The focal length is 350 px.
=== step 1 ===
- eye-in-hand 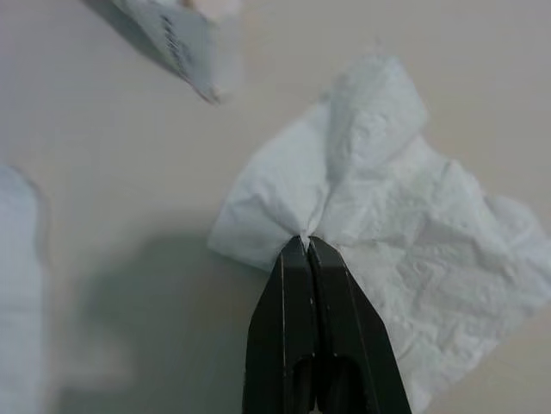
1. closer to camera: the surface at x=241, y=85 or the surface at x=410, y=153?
the surface at x=410, y=153
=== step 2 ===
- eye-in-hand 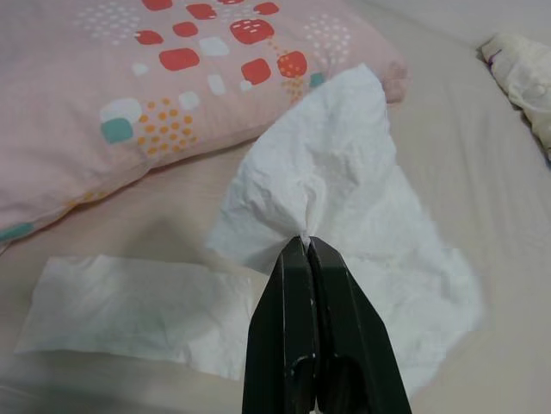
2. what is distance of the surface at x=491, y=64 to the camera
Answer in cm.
79.0 cm
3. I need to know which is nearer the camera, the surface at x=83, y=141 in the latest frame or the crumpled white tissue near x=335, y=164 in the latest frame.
the crumpled white tissue near x=335, y=164 in the latest frame
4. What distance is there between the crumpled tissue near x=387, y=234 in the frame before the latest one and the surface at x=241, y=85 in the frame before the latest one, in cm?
7.5 cm
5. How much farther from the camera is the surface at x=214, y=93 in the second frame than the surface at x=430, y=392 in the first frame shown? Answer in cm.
25.3 cm
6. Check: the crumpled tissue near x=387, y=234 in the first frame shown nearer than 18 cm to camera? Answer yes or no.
yes
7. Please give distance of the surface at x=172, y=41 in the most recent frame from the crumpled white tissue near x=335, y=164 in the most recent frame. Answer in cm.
28.2 cm
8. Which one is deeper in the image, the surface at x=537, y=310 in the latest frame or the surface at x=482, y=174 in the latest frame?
the surface at x=482, y=174 in the latest frame
